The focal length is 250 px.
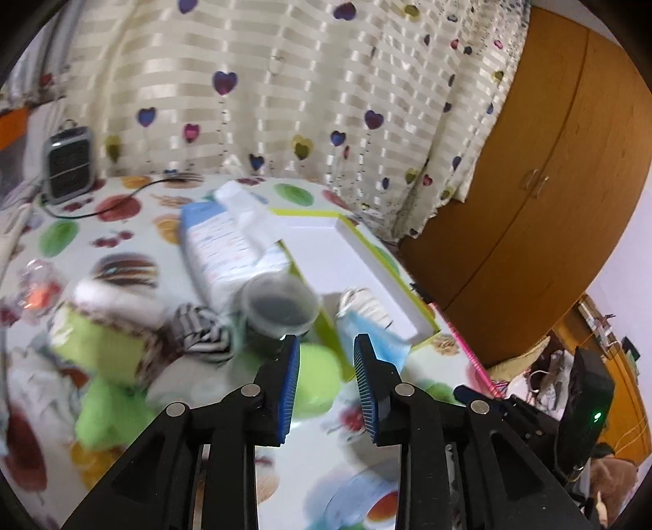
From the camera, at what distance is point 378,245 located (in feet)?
1.60

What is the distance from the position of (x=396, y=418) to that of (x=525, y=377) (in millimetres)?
1157

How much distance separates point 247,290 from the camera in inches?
8.40

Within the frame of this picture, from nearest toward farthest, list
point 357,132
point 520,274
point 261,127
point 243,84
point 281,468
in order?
point 281,468 < point 243,84 < point 261,127 < point 357,132 < point 520,274

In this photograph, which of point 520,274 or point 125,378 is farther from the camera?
point 520,274

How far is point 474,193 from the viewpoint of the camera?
859 millimetres

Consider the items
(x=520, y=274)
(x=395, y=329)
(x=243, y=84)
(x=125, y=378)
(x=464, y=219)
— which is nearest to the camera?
(x=125, y=378)

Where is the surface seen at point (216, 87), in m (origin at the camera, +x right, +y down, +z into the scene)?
(-0.253, -0.445, 0.423)

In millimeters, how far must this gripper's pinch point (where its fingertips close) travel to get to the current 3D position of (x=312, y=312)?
93

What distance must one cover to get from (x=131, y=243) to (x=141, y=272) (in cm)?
6.5

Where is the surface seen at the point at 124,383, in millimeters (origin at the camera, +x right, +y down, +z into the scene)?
(-154, 82, 134)

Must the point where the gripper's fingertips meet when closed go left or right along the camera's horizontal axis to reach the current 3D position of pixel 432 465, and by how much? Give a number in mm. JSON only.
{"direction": "right", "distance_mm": 26}

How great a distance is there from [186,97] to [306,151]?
14.54 inches

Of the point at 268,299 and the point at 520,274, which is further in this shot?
the point at 520,274

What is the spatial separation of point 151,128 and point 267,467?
0.61 m

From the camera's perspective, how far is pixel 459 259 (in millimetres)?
966

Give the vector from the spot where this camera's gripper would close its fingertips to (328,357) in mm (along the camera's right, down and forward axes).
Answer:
(3, 29, 60)

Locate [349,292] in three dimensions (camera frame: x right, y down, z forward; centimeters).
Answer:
(2.7, 1.8, 28.1)

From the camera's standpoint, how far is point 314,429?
198mm

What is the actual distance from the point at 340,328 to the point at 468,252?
91.6 cm

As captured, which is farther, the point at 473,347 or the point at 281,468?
the point at 473,347

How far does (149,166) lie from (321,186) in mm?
431

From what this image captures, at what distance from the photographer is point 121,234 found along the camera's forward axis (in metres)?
0.27

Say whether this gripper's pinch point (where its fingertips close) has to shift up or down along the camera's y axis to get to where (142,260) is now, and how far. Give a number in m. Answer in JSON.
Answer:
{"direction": "up", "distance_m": 0.056}

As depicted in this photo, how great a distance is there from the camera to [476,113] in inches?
26.09

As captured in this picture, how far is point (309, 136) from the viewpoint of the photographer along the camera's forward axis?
61.9 centimetres

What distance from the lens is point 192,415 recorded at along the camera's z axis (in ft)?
0.21
